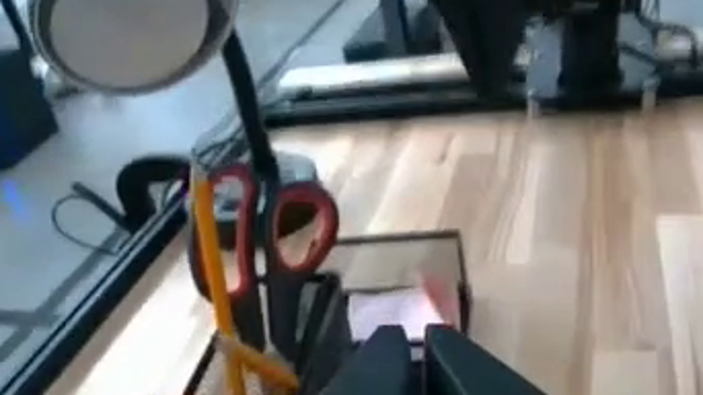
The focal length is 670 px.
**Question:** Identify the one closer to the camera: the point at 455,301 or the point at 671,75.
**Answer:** The point at 455,301

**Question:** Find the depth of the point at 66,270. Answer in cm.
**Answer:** 245.4 centimeters

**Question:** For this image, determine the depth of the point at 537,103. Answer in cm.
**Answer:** 66.4 centimeters

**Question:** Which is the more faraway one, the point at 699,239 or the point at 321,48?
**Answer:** The point at 321,48

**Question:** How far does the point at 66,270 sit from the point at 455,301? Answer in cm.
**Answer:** 232.1 centimeters

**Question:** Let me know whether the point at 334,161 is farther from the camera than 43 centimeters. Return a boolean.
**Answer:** True

